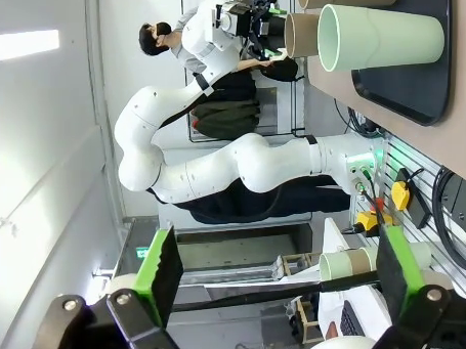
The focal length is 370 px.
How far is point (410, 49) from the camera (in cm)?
45.1
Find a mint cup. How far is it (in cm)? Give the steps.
Location: (380, 38)
Opposite edges: (380, 10), (380, 67)
Size in pixels = 67 - 10 = 57 px
Actual size ≈ 7.2 cm
Distance from the camera = focal length × actual size / size in pixels = 370 × 7.2 / 57 = 46.7 cm
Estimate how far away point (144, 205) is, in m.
4.932
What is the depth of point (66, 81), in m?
3.520
